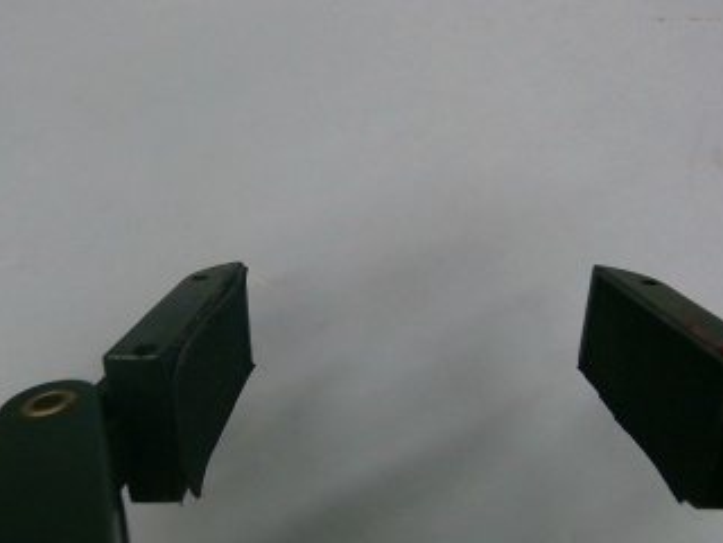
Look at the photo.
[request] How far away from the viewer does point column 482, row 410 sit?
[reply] 12.5 centimeters
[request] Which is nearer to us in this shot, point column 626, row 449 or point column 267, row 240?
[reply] point column 626, row 449
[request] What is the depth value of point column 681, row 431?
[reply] 7.5 centimeters
